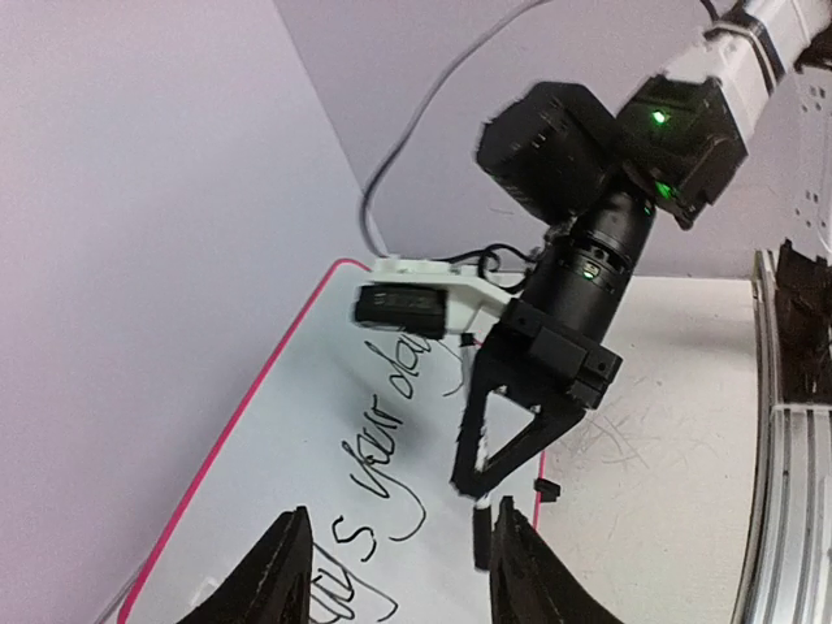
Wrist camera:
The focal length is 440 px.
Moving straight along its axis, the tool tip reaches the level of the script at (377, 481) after 18.1 centimetres.
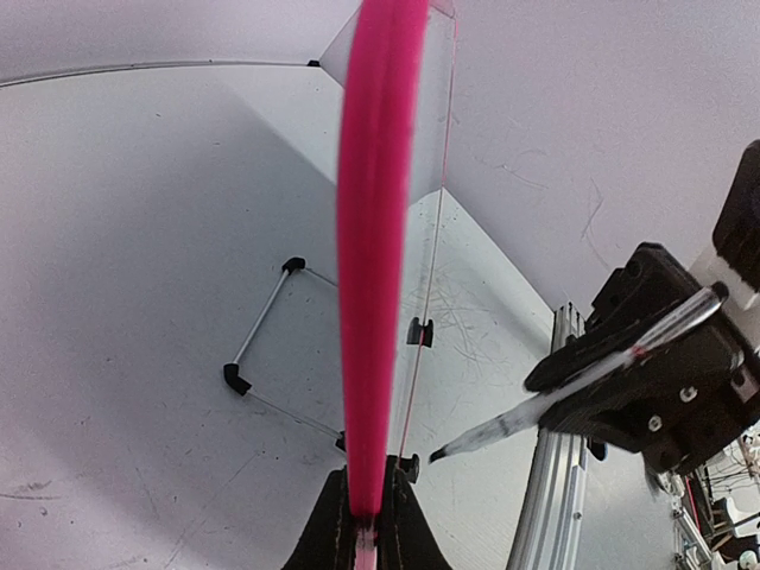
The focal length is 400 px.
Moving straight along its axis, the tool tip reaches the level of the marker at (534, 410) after 3.0 centimetres.
